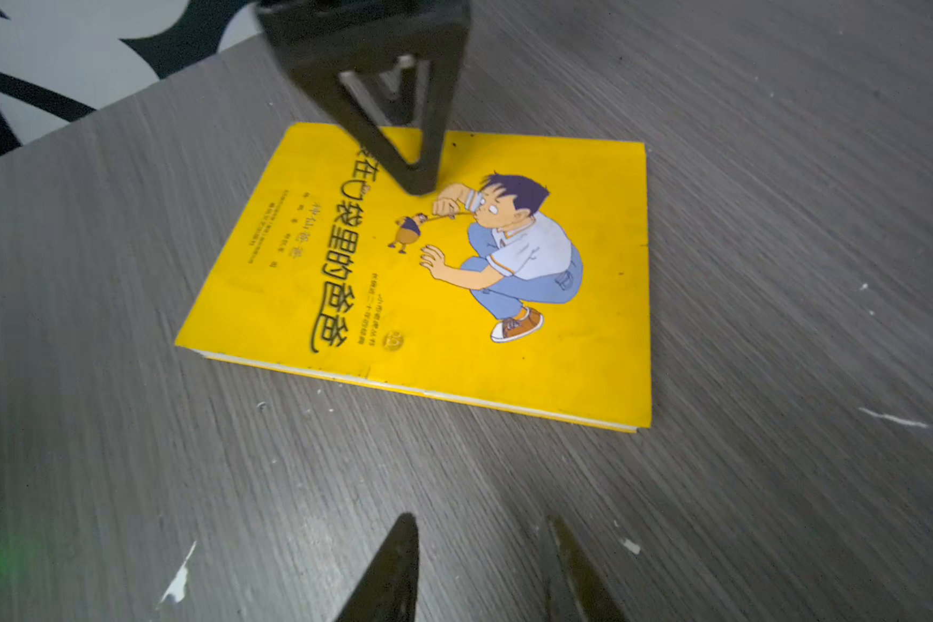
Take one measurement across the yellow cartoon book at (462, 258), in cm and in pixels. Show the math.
Actual size ~ 21.6 cm
Opposite edges: (238, 221), (648, 289)
Size in pixels = sqrt((648 - 238)**2 + (289 - 221)**2) = 416 px
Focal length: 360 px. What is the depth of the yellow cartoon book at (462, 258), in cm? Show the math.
Depth = focal length * actual size / size in pixels = 360 * 21.6 / 416 = 18.7 cm
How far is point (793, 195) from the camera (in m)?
0.187
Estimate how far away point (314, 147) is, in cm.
21.7
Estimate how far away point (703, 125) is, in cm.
21.1
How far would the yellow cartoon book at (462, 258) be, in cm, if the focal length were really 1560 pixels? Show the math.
Depth = focal length * actual size / size in pixels = 1560 * 21.6 / 416 = 81.0 cm
